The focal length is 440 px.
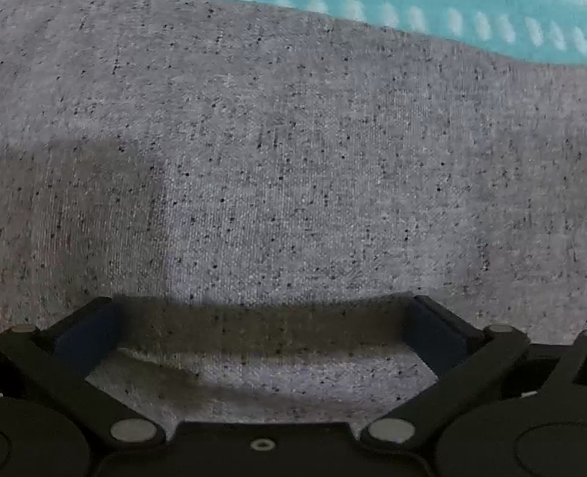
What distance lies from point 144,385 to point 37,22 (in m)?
0.164

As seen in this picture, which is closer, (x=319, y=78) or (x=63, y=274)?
(x=63, y=274)

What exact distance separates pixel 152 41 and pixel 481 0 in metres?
0.169

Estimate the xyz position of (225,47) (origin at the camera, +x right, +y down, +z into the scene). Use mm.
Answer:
(-26, -74, 159)

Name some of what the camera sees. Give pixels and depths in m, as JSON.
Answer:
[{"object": "pants", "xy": [260, 138], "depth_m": 0.152}]

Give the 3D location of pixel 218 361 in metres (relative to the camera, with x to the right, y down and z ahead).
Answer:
(-0.024, 0.040, 0.138)

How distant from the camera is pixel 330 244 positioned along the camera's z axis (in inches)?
5.79

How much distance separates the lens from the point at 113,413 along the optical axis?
0.204 ft

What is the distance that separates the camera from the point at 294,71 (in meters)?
0.158

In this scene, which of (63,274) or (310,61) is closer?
(63,274)

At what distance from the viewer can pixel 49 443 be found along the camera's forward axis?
0.167 ft

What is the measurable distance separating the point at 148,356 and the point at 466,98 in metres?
0.149

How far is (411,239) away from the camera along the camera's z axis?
0.150 meters

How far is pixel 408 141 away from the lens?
15.5 cm

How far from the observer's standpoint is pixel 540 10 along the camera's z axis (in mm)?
197

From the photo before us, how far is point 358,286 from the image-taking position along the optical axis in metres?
0.146

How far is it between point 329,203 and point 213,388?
0.073m
